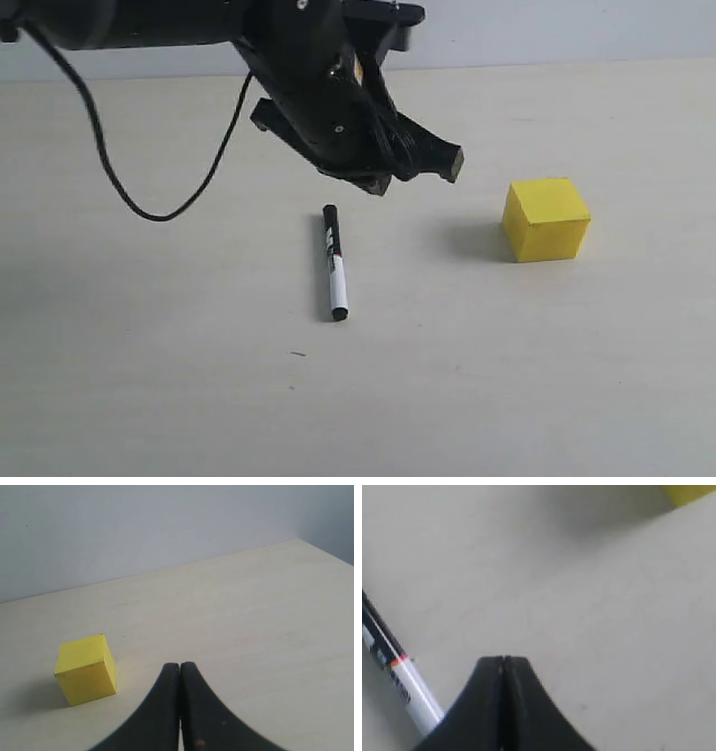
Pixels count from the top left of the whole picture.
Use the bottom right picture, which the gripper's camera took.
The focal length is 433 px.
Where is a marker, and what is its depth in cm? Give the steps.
Pixel: (373, 633)
Edge pixels: (365, 643), (387, 627)
Apparent size = √((387 - 365)² + (643 - 627)²) = 27 px
Actual size ≈ 1.4 cm
Distance from the camera = focal length · actual size / apparent size = 433 · 1.4 / 27 = 22.5 cm
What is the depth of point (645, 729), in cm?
25.2
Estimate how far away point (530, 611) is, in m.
0.25
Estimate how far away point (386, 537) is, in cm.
24.6
